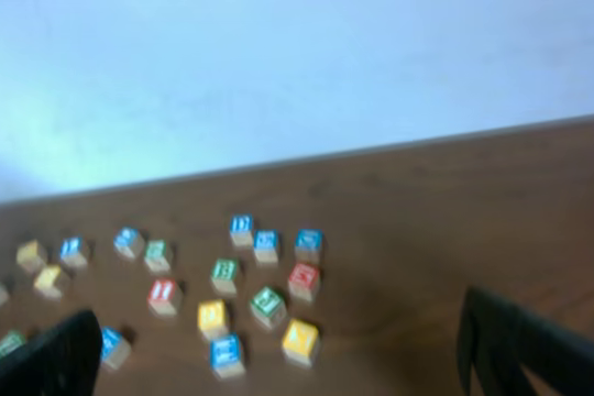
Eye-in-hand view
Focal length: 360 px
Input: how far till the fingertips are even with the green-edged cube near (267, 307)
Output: 25.0cm
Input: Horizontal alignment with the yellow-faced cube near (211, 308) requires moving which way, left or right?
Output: Left
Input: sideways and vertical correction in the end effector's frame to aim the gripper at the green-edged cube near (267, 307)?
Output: Left 0.2cm, down 21.6cm
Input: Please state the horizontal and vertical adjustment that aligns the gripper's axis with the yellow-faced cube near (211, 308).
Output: Left 6.9cm, down 22.6cm
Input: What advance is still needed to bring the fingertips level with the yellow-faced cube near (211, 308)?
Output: 25.8cm
